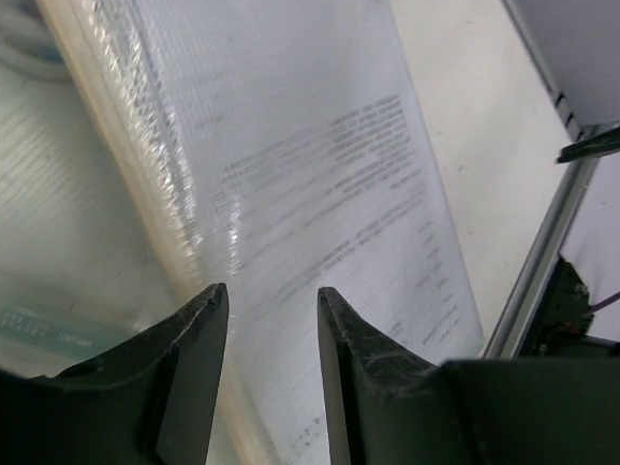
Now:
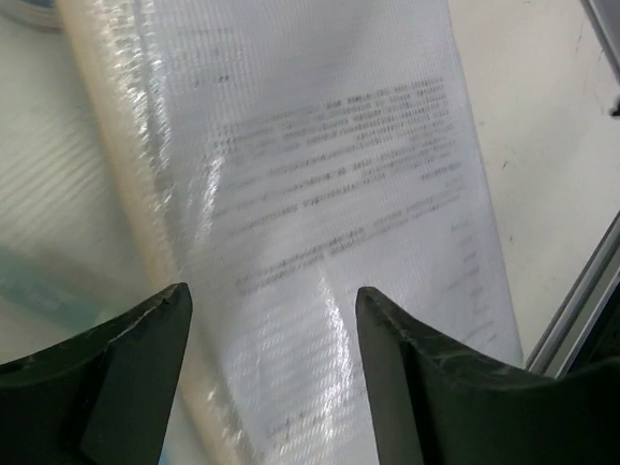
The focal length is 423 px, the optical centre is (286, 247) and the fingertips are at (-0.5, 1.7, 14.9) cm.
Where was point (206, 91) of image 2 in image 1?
[215, 135]
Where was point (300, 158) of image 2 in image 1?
[294, 184]
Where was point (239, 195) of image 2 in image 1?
[248, 225]
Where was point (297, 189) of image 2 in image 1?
[294, 213]
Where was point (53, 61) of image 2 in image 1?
[60, 110]
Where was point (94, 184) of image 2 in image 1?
[109, 223]
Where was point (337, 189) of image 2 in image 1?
[325, 208]
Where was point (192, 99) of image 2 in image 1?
[205, 144]
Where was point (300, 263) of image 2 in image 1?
[302, 281]
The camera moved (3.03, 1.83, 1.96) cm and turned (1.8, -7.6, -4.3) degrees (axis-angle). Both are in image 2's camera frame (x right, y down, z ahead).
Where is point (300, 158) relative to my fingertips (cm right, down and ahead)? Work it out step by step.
Same point in image 1: (294, 184)
Lens distortion: small
Without the rotation = (294, 184) rotated by (-1.8, 7.6, 4.3) degrees = (355, 200)
Shift in x = 355 − 300 = 55 px
Pixels from centre = 355 − 286 = 69 px
Depth = (focal length × move right − pixels from centre × move ahead) ÷ shift = (423 × 3.03 − 69 × 1.96) ÷ 55 = (1281.69 − 135.24) ÷ 55 = 1146.45 ÷ 55 = 20.8 cm
Right of the camera = (x − centre x) × depth ÷ focal length = (300 − 286) × 20.8 ÷ 423 = 0.7 cm
Down from the camera = (y − centre y) × depth ÷ focal length = (158 − 247) × 20.8 ÷ 423 = -4.4 cm
Offset = (right, down, depth) − fingertips = (0.7, -4.4, 20.8) − (-0.5, 1.7, 14.9) = (1.2, -6.1, 5.9) cm
If I closed now, would that point be between the fingertips? no
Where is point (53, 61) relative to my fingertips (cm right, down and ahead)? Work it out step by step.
Same point in image 1: (60, 110)
Lens distortion: small
Without the rotation = (60, 110) rotated by (-1.8, 7.6, 4.3) degrees = (139, 118)
Shift in x = 139 − 53 = 86 px
Pixels from centre = 139 − 286 = -147 px
Depth = (focal length × move right − pixels from centre × move ahead) ÷ shift = (423 × 3.03 − (-147) × 1.96) ÷ 86 = (1281.69 − (-288.12)) ÷ 86 = 1569.81 ÷ 86 = 18.3 cm
Right of the camera ≈ -10.3 cm
Down from the camera ≈ -8.2 cm
Offset = (right, down, depth) − fingertips = (-10.3, -8.2, 18.3) − (-0.5, 1.7, 14.9) = (-9.8, -9.9, 3.4) cm
If I closed now, would that point be between the fingertips? no
